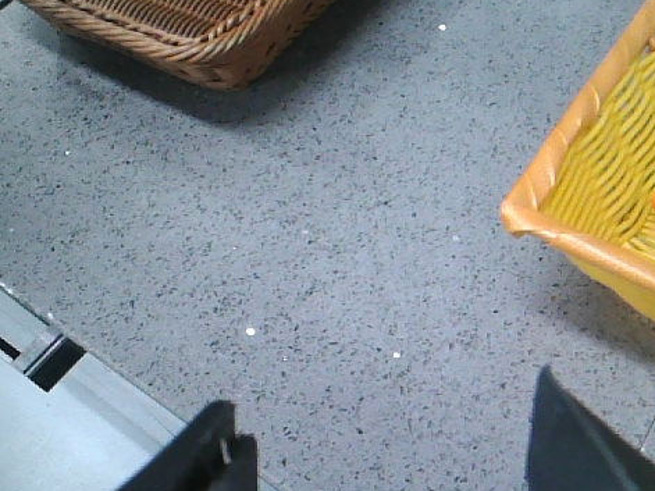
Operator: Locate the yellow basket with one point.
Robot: (588, 219)
